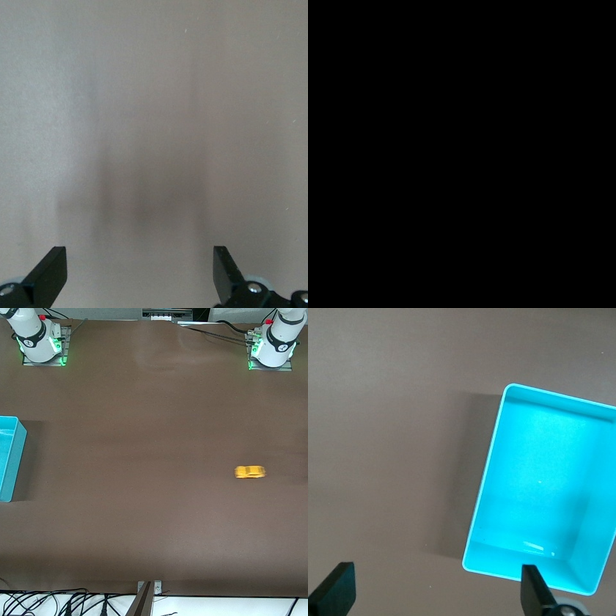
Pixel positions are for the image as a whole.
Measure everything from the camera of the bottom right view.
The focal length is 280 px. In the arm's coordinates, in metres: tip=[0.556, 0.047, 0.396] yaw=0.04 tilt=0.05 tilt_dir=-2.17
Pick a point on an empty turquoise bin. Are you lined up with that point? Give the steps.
Empty turquoise bin: at (545, 481)
Spot straight below the gripper: (457, 466)
Offset right in the image: about 0.173 m
Offset up in the image: about -0.031 m
Image right, in the arm's axes = (cos(yaw), sin(yaw)) = (cos(0.04), sin(0.04)) = (0.999, 0.040)
Image up, in the arm's axes = (-sin(yaw), cos(yaw)) = (-0.040, 0.999)
Move = offset right * image right + offset up * image up = 0.173 * (0.999, 0.040) + (-0.031) * (-0.040, 0.999) = (0.174, -0.024) m
Target = tip + move = (0.556, 0.047) + (0.174, -0.024) = (0.730, 0.023) m
Length of the move = sqrt(0.174^2 + (-0.024)^2) = 0.176 m
Lined up (within 0.02 m)? 0.176 >= 0.02, so no
